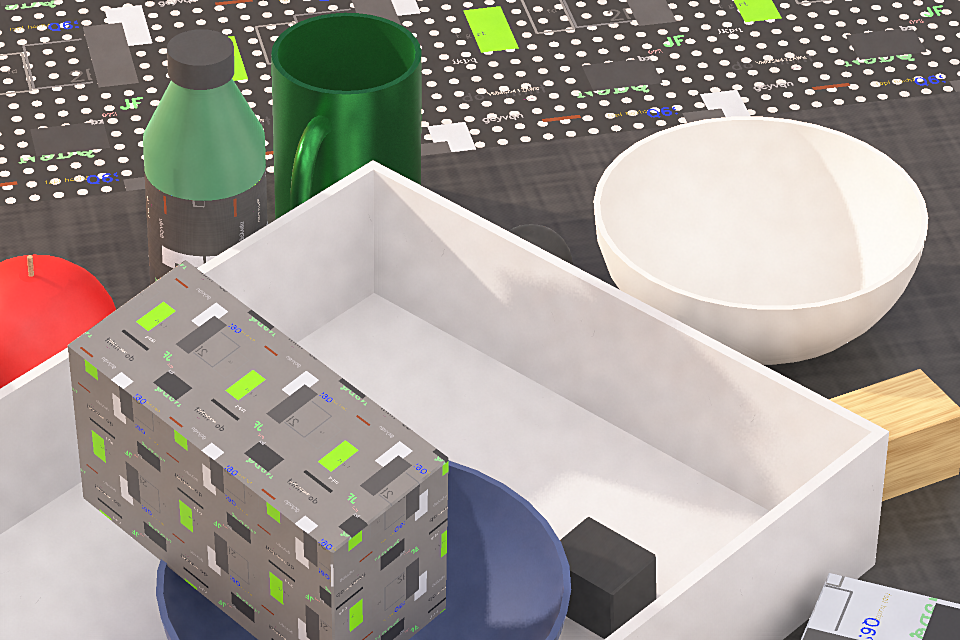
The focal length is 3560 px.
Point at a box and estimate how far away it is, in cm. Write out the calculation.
Position in the image: (258, 469)
Endpoints: (75, 339), (439, 613)
Size in pixels = sqrt((439 - 75)^2 + (613 - 339)^2) = 456 px
Real size ≈ 18.5 cm
Distance = focal length * real size / size in pixels = 3560 * 18.5 / 456 = 144.4 cm
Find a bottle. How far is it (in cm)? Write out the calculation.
Position in the image: (202, 158)
Endpoints: (199, 29), (208, 260)
Size in pixels = sqrt((208 - 199)^2 + (260 - 29)^2) = 231 px
Real size ≈ 10.7 cm
Distance = focal length * real size / size in pixels = 3560 * 10.7 / 231 = 164.9 cm
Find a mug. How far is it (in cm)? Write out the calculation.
Position in the image: (343, 103)
Endpoints: (273, 116), (420, 113)
Size in pixels = sqrt((420 - 273)^2 + (116 - 113)^2) = 147 px
Real size ≈ 7.1 cm
Distance = focal length * real size / size in pixels = 3560 * 7.1 / 147 = 171.9 cm
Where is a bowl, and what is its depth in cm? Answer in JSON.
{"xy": [761, 232], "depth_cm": 173.6}
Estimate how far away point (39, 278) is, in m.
1.600
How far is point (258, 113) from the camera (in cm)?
352.5
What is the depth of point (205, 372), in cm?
140.9
